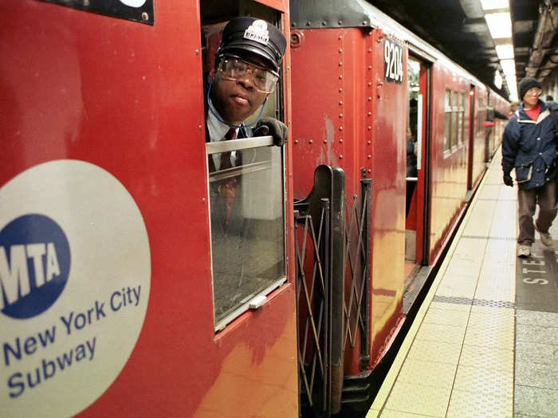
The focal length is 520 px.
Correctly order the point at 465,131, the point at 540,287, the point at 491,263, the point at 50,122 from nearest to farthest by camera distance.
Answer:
the point at 50,122 → the point at 540,287 → the point at 491,263 → the point at 465,131

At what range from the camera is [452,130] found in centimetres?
701

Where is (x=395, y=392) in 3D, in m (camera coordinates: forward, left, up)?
(3.39, -0.77, -1.20)

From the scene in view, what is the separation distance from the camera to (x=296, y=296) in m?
2.38

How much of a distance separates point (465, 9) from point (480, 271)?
4.37 m

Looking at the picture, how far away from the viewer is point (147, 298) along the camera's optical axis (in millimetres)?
1275

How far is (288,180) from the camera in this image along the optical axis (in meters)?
2.13

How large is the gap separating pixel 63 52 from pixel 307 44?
211 cm

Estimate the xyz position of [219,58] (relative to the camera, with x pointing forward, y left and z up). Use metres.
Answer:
(1.78, 0.20, 0.52)

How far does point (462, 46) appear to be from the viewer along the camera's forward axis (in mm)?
12469

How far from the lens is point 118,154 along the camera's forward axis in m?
1.16

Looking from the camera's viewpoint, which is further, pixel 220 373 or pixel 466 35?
pixel 466 35

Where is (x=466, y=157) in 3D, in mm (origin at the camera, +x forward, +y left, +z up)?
(9398, -3416, 943)

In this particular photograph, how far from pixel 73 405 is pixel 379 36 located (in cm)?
258

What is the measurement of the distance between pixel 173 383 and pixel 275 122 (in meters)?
1.03

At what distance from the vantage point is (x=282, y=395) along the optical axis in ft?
6.94

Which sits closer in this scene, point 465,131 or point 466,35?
point 465,131

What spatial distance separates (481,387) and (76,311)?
3.06m

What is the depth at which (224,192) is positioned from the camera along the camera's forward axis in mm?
1750

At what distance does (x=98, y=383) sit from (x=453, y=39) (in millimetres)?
11398

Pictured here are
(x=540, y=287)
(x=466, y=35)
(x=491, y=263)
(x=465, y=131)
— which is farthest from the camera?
(x=466, y=35)

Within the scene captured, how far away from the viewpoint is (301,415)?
10.2 ft

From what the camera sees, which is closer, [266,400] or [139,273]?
[139,273]
